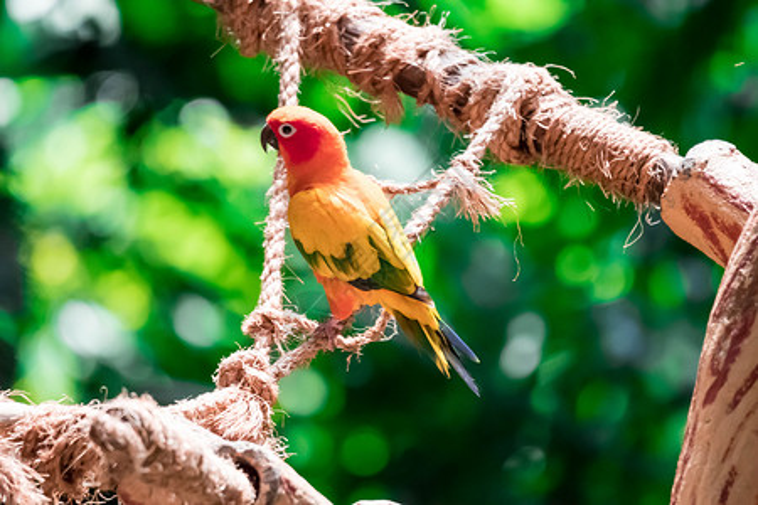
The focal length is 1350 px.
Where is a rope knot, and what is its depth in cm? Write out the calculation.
Position in the image: (248, 374)
Edges: (221, 362), (278, 389)
Apparent size = √((278 − 221)² + (389 − 362)²) = 63 px
True size ≈ 4.9 cm
Depth = focal length × true size ÷ apparent size = 1350 × 4.9 ÷ 63 = 105.0 cm
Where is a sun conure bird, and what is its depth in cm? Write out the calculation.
Position in the image: (356, 234)
Edges: (272, 113), (477, 393)
Apparent size = √((477 − 272)² + (393 − 113)²) = 347 px
True size ≈ 27.3 cm
Depth = focal length × true size ÷ apparent size = 1350 × 27.3 ÷ 347 = 106.2 cm
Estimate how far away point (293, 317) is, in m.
1.108
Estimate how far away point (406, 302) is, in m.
1.060
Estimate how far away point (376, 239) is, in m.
1.051
